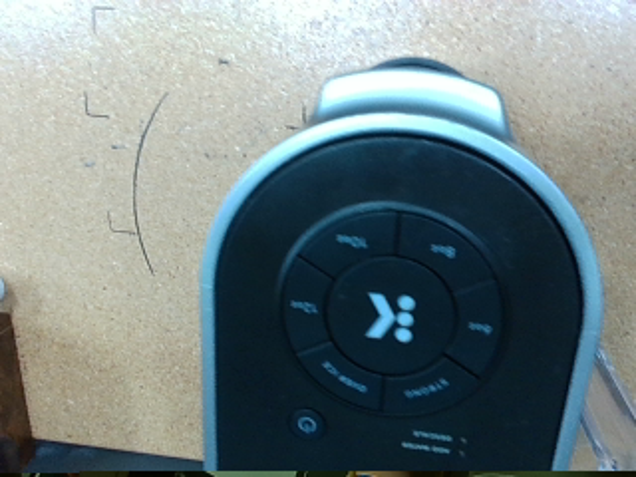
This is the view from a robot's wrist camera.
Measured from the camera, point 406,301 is 18.0 centimeters away.
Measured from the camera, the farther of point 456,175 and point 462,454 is point 462,454.
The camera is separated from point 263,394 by 19.8 centimeters.
